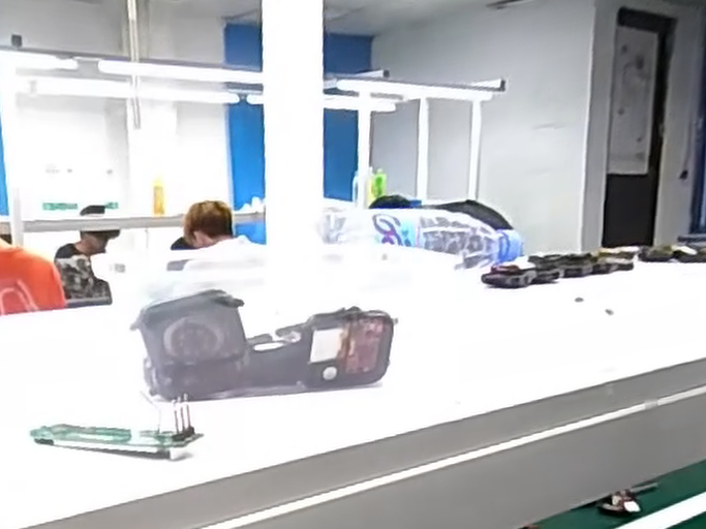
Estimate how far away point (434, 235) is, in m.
0.71
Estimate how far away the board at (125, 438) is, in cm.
30.1
